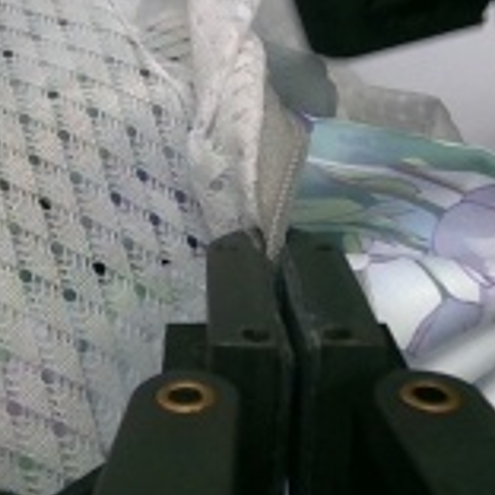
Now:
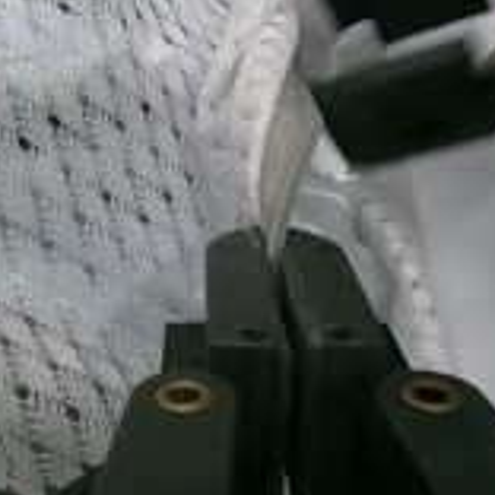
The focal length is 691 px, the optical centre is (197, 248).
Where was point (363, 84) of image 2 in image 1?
moved
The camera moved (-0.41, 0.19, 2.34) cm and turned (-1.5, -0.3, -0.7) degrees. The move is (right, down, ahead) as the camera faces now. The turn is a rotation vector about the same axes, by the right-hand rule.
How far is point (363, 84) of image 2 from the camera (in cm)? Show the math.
Same point in image 1: it moved, so can't triangulate
Estimated depth ≈ 14.4 cm
